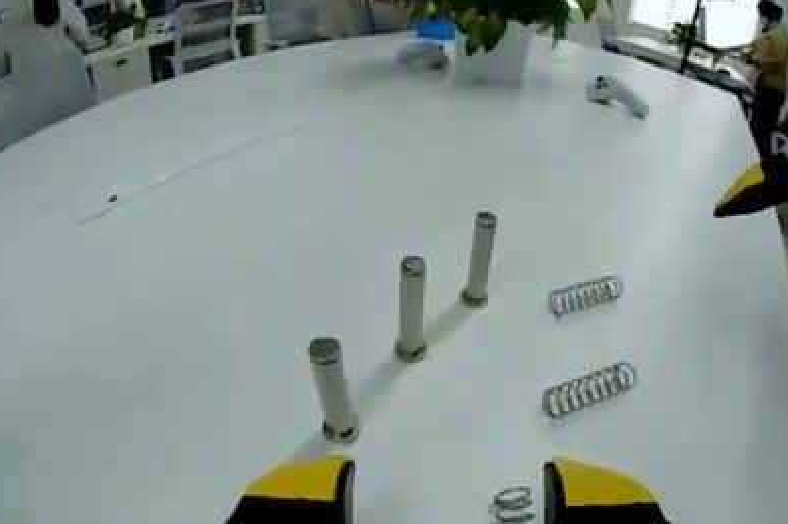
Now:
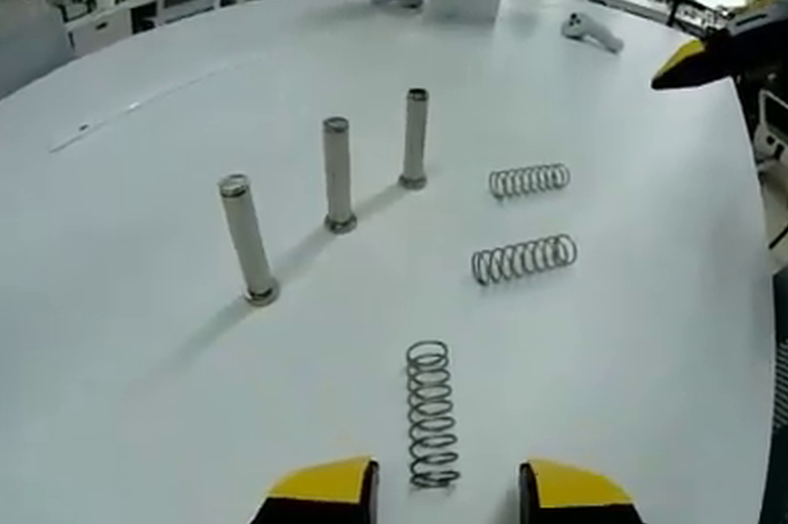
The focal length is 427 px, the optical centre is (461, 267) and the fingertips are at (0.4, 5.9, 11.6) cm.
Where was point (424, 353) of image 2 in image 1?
[507, 494]
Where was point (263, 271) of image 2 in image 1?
[345, 411]
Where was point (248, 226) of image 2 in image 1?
[336, 383]
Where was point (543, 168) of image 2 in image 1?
[597, 282]
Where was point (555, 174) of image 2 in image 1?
[608, 286]
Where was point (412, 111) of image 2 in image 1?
[478, 236]
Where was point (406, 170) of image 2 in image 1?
[468, 287]
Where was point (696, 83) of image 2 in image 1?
[753, 209]
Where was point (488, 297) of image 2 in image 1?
[557, 428]
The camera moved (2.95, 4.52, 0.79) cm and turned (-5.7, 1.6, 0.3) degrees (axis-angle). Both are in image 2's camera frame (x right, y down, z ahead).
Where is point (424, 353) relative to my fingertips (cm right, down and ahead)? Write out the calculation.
Same point in image 1: (507, 494)
Lens distortion: too large to triangulate
Estimated depth ≈ 16.4 cm
Right of the camera = (x - centre x) × depth / focal length = (424 - 461) × 16.4 / 427 = -1.4 cm
Down from the camera = (y - centre y) × depth / focal length = (353 - 267) × 16.4 / 427 = 3.3 cm
From the fingertips = (right, down, depth) - fingertips = (-1.4, 3.3, 16.4) - (0.4, 5.9, 11.6) = (-1.8, -2.6, 4.8) cm
Is that point where the fingertips would close? no
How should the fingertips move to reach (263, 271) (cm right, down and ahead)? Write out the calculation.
Same point in image 1: (345, 411)
Lens distortion: too large to triangulate
Estimated depth ≈ 16.5 cm
Right of the camera ≈ -8.3 cm
Down from the camera ≈ 0.1 cm
From the fingertips = (right, down, depth) - fingertips = (-8.3, 0.1, 16.5) - (0.4, 5.9, 11.6) = (-8.7, -5.8, 4.9) cm
Is that point where the fingertips would close? no
